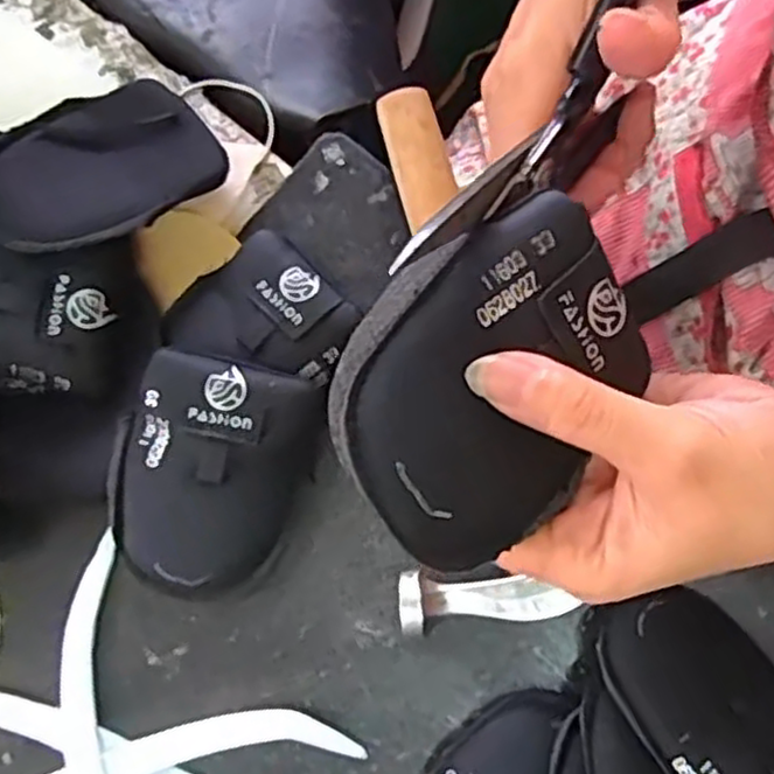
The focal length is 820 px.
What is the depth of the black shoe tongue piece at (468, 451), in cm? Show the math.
Edge pixels: (352, 478), (623, 296)
Physical span ~ 8.8 cm
Span in pixels = sqrt((623 - 352)**2 + (478 - 296)**2) = 326 px
Depth = focal length * physical span / span in pixels = 820 * 8.8 / 326 = 22.1 cm
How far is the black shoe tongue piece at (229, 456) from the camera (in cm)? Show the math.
Edge pixels: (239, 363), (184, 594)
Physical span ~ 9.8 cm
Span in pixels = sqrt((239 - 184)**2 + (594 - 363)**2) = 237 px
Depth = focal length * physical span / span in pixels = 820 * 9.8 / 237 = 33.9 cm
